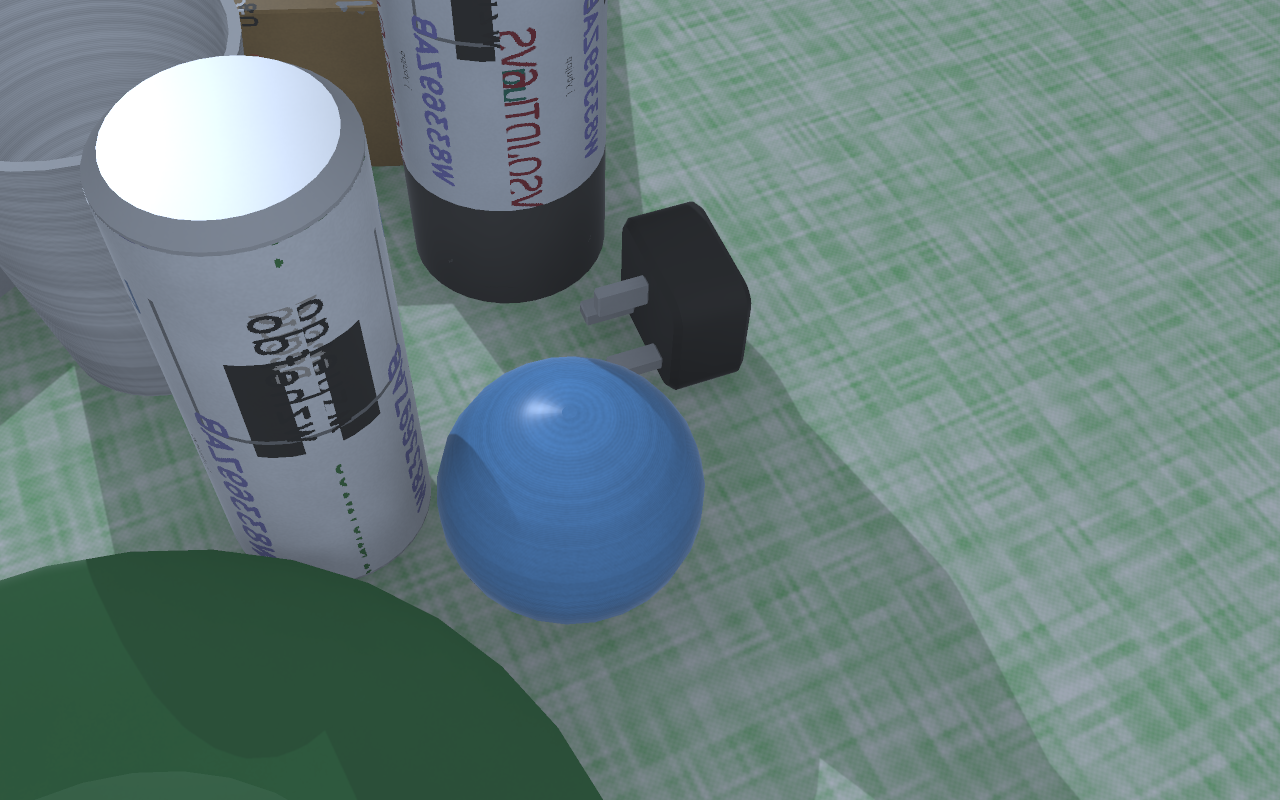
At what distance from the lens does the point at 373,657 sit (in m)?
0.309

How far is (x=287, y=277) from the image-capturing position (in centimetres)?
24.4

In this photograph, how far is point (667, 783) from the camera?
311mm

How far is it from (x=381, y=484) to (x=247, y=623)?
4.7 centimetres

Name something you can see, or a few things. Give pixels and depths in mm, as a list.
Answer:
- plug (677, 298): 351 mm

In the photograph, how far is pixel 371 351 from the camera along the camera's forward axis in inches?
10.95

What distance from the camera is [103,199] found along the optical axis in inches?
9.33

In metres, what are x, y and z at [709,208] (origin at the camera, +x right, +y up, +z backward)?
(0.023, 0.062, -0.423)

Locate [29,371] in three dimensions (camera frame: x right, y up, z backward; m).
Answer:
(-0.177, 0.008, -0.377)

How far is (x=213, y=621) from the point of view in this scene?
0.314 metres

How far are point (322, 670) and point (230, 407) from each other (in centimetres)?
7.4

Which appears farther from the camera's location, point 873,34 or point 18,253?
point 873,34

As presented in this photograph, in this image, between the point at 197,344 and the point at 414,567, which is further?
the point at 414,567

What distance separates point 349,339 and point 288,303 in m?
0.021

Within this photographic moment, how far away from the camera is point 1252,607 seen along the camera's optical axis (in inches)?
13.53

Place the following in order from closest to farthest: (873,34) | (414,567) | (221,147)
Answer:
(221,147), (414,567), (873,34)

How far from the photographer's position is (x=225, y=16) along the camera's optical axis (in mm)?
320

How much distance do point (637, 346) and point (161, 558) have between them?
147 millimetres
